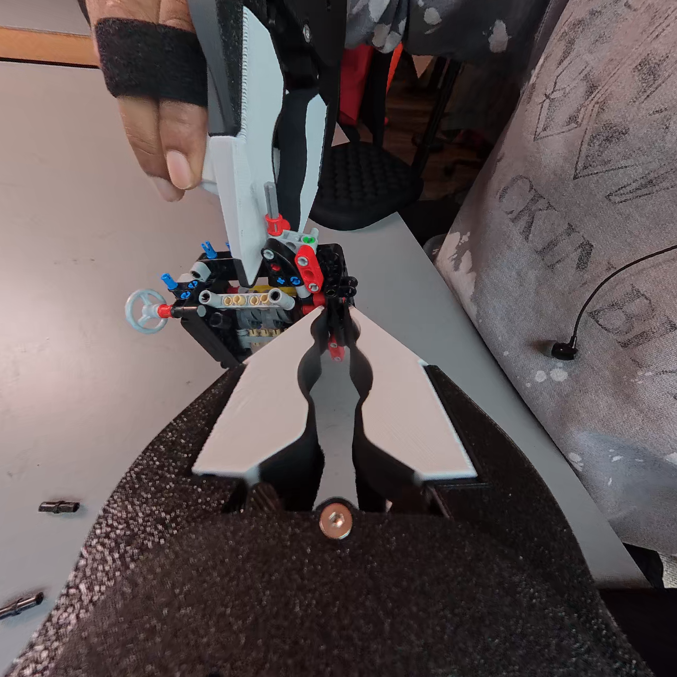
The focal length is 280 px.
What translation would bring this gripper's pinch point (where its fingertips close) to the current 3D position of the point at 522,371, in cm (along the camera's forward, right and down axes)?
(6.5, 14.1, 4.0)

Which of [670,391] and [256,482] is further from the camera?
[670,391]

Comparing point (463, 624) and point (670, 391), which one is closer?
point (463, 624)

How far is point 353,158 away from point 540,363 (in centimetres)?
31.6

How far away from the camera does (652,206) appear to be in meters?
0.153

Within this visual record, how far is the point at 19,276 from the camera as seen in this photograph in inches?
8.56

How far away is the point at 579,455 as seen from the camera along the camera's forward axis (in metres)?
0.195

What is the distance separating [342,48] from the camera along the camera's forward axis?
0.151m

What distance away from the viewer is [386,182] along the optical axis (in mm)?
340

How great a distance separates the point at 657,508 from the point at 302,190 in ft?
0.960

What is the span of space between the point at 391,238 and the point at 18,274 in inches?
12.82

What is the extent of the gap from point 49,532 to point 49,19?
2.149 feet

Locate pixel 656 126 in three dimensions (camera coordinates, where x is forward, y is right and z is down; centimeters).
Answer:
(15.2, 17.0, -11.3)

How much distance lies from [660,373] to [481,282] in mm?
125

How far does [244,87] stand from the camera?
0.350ft

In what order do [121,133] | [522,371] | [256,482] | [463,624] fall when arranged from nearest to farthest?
[463,624], [256,482], [522,371], [121,133]

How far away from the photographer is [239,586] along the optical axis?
0.144 feet

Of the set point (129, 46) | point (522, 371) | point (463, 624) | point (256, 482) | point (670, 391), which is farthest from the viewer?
point (522, 371)

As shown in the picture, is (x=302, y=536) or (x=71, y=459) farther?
(x=71, y=459)

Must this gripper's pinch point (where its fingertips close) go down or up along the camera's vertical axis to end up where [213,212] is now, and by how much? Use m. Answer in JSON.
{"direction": "up", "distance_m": 0.115}

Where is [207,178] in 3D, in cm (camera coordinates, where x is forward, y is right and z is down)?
(13.1, -6.0, -7.3)

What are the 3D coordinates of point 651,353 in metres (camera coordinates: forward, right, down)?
(0.157, 0.173, 0.008)

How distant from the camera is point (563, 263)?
0.631ft

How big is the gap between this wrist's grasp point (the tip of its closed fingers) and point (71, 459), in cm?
17.3

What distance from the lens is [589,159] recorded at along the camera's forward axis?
178mm

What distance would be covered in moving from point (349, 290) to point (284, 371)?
0.218ft

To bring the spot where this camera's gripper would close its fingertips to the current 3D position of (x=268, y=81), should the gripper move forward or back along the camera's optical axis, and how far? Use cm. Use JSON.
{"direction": "back", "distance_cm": 3.7}
